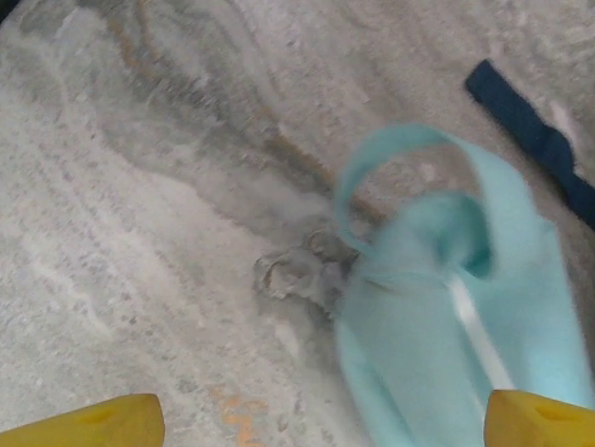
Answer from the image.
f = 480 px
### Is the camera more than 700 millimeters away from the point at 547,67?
no

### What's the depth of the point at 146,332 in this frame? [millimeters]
195 millimeters

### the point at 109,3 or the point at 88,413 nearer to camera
the point at 88,413

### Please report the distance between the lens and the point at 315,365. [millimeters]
222 millimeters

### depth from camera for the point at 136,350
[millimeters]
193 millimeters

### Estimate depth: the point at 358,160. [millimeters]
241 millimeters

